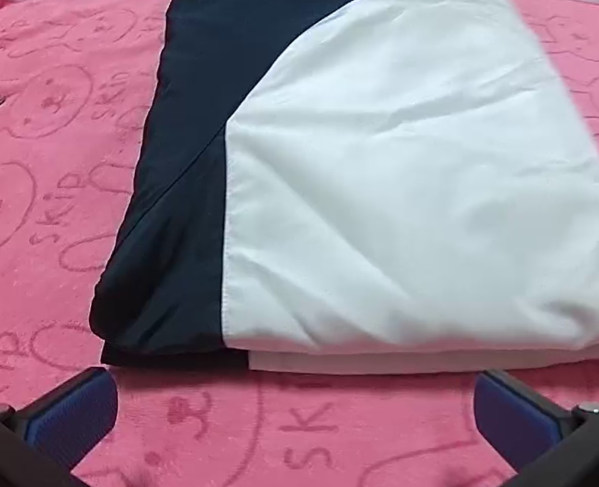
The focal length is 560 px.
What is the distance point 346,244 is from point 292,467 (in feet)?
0.269

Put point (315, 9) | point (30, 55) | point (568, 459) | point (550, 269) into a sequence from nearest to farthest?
point (568, 459) < point (550, 269) < point (315, 9) < point (30, 55)

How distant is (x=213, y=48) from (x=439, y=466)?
208 millimetres

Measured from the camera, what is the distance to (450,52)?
26.1cm

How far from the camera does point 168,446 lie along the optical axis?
190 mm

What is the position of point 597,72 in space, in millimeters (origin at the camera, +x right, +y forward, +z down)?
(230, 373, -132)

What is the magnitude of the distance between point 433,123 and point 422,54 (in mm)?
50

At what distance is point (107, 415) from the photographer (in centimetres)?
13.0

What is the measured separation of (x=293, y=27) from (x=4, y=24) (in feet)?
1.036

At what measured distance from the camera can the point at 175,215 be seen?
20.3 cm

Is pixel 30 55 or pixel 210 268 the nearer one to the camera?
pixel 210 268

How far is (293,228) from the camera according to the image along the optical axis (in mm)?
206

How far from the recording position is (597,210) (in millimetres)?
201

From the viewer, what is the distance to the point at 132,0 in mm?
443

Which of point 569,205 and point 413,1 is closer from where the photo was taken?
point 569,205

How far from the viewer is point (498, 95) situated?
0.246 meters

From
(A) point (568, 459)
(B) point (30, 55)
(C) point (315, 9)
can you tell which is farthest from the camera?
(B) point (30, 55)

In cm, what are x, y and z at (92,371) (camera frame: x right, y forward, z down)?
(-5.2, 13.0, 3.2)

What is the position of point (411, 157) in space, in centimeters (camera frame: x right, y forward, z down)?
(4.5, 21.9, -3.4)

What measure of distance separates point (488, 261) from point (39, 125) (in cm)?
28.1

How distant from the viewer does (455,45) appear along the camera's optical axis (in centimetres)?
26.6

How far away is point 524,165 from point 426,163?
42mm

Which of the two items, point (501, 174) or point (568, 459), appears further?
point (501, 174)
